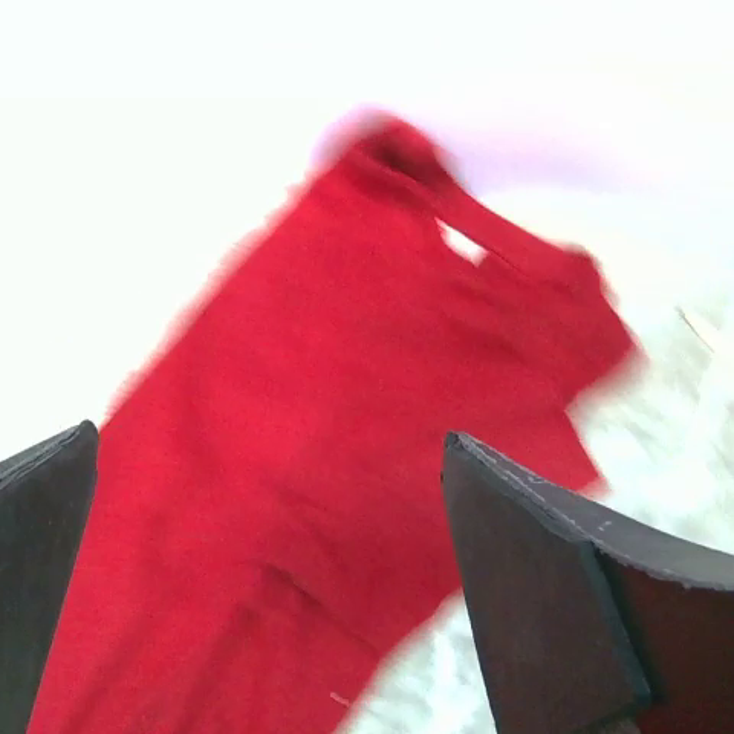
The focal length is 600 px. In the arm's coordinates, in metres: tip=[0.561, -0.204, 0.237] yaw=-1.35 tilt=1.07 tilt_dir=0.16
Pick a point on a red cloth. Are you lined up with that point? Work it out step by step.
Red cloth: at (268, 546)
Going straight down, the gripper lands at: (239, 465)
Gap right in the picture ~ 0.018 m
Gap up in the picture ~ -0.047 m
Picture right, in the arm's axes = (cos(yaw), sin(yaw)) = (cos(-1.35), sin(-1.35)) = (0.219, -0.976)
Picture up, in the arm's axes = (-sin(yaw), cos(yaw)) = (0.976, 0.219)
Move = gap right * picture right + gap up * picture up = 0.018 * (0.219, -0.976) + (-0.047) * (0.976, 0.219) = (-0.042, -0.028) m
New position = tip + move = (0.561, -0.204) + (-0.042, -0.028) = (0.519, -0.232) m
Distance to move = sqrt((-0.042)**2 + (-0.028)**2) = 0.050 m
Lined up (within 0.02 m)? 0.050 >= 0.02, so no
